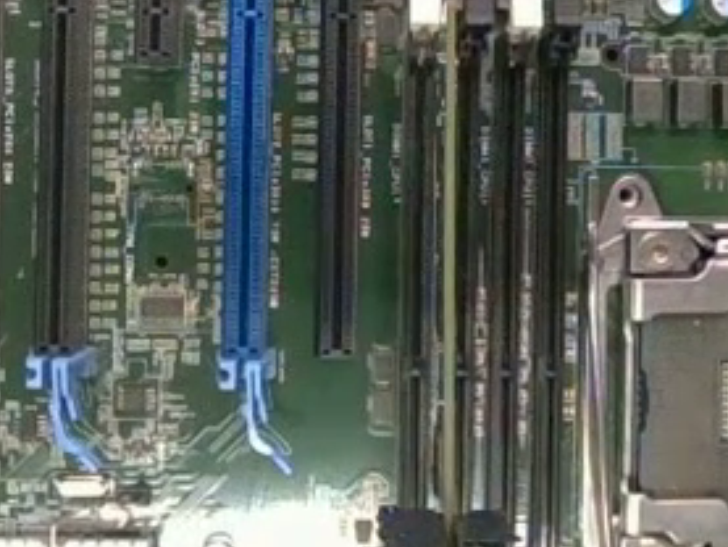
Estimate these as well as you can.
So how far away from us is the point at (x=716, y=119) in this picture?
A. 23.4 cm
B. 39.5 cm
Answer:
A
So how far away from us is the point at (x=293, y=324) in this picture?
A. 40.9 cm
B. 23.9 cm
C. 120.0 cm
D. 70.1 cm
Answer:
B
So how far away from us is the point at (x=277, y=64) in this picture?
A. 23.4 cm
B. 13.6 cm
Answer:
A
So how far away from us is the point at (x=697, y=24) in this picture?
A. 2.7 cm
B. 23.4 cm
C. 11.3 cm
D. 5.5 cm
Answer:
B
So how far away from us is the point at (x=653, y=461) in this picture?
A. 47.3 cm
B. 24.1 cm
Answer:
B
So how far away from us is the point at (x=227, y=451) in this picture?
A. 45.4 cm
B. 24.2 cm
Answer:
B
